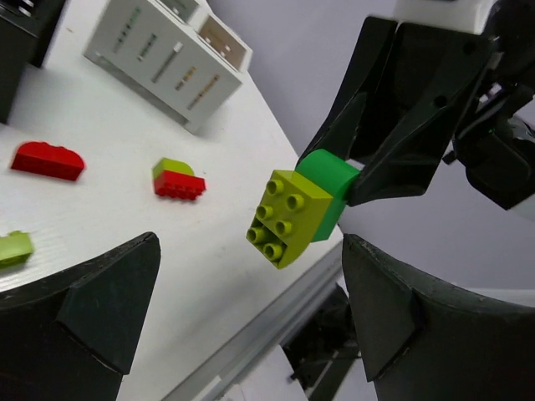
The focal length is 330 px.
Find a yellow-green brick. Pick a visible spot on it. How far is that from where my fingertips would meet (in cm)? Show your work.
Where the fingertips would meet: pixel (249, 240), depth ≈ 14.9 cm
Yellow-green brick: pixel (12, 248), depth ≈ 27.7 cm
Ahead = object depth − fingertip depth = 27.7 − 14.9 = 12.8 cm
Right of the fingertips ≈ -20.7 cm
Down from the fingertips ≈ 2.2 cm
Total distance = √(ahead² + right² + down²) = √(12.8² + (-20.7)² + 2.2²) = 24.4 cm
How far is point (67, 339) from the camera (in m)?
0.080
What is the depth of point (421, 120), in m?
0.186
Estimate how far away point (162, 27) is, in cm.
41.6
